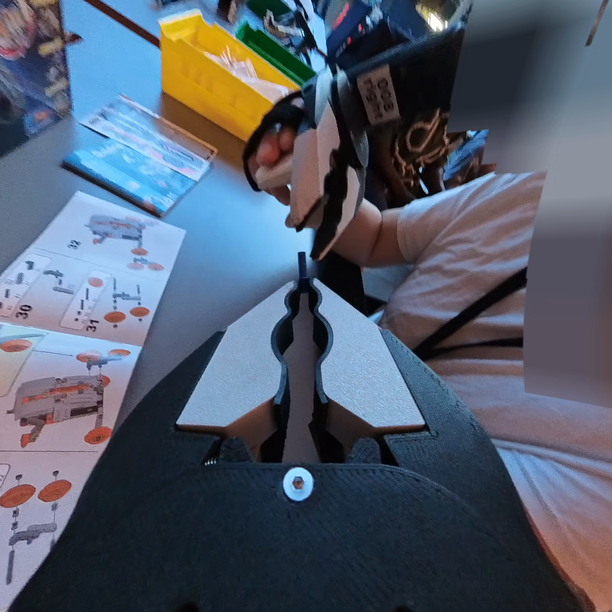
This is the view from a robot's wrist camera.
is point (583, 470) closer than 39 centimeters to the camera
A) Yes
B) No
A
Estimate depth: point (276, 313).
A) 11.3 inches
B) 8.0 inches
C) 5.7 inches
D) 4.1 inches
D
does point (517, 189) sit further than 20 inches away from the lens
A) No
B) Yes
A
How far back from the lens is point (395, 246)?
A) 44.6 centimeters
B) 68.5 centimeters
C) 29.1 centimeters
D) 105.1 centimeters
A
